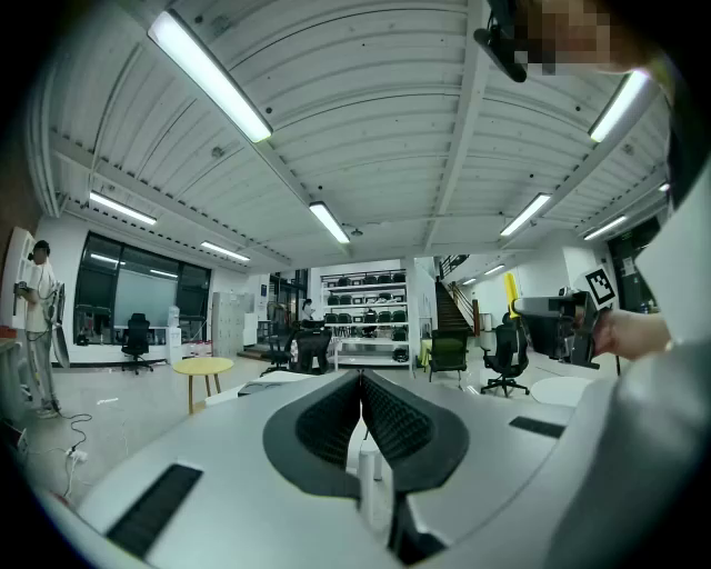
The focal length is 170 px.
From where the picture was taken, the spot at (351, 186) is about 214 cm away.
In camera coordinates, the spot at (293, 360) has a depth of 233 cm.
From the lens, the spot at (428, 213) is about 279 cm away.
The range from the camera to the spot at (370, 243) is 406 cm.
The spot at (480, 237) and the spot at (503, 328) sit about 284 cm from each other.
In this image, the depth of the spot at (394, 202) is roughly 251 cm.
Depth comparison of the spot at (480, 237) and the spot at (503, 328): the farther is the spot at (480, 237).
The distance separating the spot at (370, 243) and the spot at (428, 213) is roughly 162 cm.
